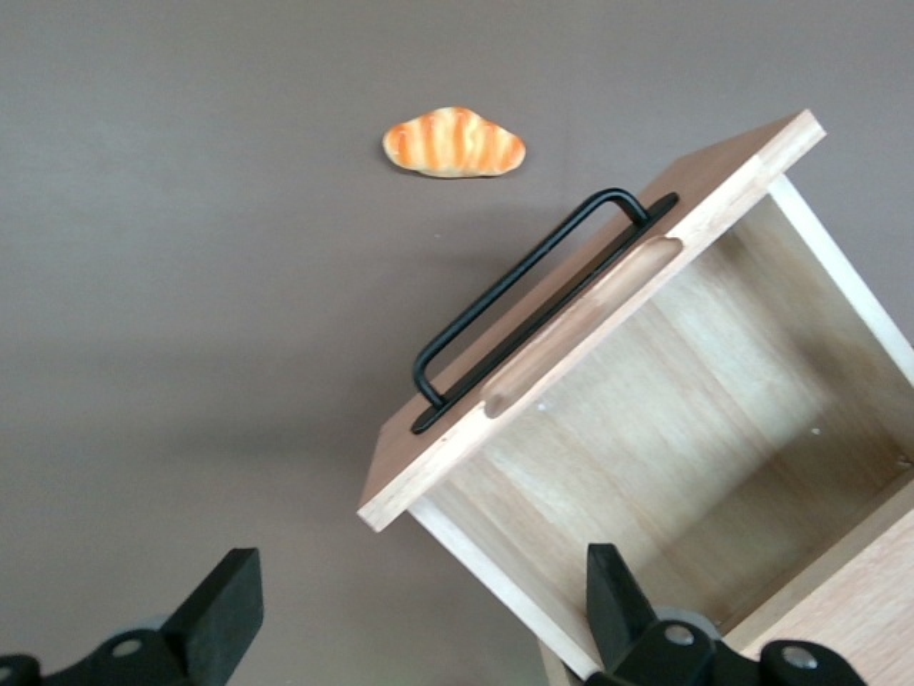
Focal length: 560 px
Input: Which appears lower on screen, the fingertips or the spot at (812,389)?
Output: The fingertips
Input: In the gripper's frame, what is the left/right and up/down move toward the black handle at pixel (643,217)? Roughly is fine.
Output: Right by 11 centimetres, then up by 10 centimetres
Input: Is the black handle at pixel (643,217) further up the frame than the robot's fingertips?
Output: Yes
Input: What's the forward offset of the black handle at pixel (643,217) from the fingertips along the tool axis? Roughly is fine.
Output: Roughly 16 centimetres
